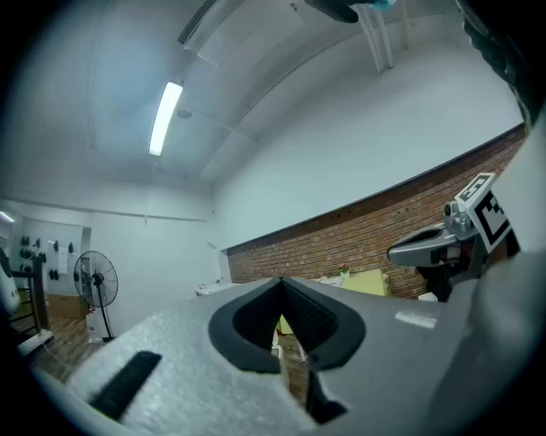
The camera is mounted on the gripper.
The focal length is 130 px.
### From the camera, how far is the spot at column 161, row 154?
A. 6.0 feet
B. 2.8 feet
A

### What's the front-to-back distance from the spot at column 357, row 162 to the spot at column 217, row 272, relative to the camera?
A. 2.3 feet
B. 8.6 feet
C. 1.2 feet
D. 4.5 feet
D

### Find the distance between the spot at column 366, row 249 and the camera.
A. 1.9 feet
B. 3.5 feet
B

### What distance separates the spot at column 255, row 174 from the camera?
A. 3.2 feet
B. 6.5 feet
B

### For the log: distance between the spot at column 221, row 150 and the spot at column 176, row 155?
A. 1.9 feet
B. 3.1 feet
B

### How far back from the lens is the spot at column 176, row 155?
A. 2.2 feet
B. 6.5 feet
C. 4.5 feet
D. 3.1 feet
B

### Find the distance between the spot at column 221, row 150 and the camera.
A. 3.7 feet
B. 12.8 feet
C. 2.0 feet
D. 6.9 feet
D

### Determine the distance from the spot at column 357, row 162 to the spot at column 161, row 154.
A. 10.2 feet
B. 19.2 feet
A

